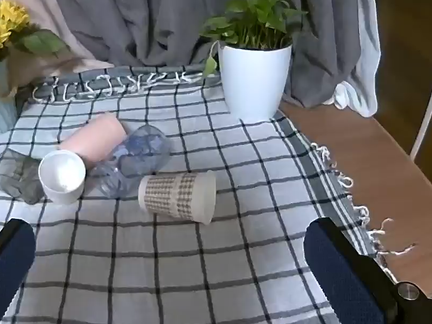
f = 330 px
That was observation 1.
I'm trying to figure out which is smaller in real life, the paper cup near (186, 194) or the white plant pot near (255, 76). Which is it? paper cup
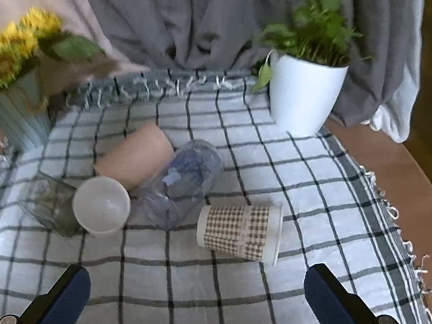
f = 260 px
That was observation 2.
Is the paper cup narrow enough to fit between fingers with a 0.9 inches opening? No.
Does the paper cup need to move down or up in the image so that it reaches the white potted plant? up
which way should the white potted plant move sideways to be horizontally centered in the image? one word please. left
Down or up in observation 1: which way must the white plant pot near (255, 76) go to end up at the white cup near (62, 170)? down
